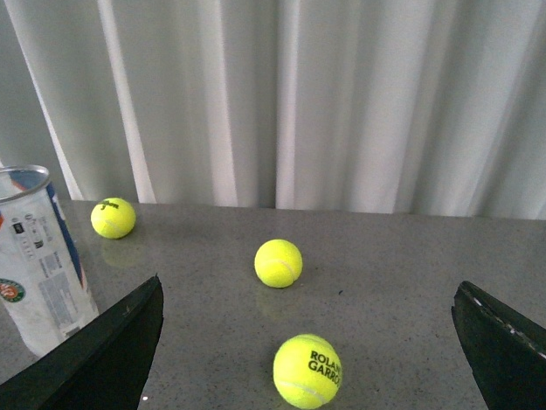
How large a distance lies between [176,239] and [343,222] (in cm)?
31.1

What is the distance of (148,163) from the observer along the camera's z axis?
66.0 centimetres

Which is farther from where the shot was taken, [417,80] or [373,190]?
[373,190]

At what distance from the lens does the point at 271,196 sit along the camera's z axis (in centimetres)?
72.8

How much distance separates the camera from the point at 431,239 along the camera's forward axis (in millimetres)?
614

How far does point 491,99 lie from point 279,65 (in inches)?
13.90

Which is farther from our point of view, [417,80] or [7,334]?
[417,80]

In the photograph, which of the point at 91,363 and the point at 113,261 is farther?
the point at 113,261

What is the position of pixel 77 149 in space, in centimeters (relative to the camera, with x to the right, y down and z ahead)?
(-37.5, -10.7, 66.5)

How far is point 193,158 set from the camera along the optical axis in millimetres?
694

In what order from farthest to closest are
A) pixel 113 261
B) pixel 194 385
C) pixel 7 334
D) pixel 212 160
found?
pixel 212 160 > pixel 113 261 > pixel 7 334 > pixel 194 385

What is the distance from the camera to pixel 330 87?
1.948 feet

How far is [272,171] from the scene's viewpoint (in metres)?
0.701

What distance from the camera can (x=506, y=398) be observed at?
79mm

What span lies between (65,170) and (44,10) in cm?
27.9

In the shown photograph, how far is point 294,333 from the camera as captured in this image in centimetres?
42.8

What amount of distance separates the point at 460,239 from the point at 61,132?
2.452ft

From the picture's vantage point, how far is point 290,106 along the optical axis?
588 mm

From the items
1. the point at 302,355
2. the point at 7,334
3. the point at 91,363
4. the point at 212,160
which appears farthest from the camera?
the point at 212,160

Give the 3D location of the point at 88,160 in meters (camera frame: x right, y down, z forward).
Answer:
(-0.366, -0.088, 0.689)

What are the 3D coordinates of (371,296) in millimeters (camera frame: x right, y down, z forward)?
(139, 130, 488)

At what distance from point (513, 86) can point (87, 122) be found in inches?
29.11

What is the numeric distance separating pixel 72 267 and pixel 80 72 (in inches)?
16.35
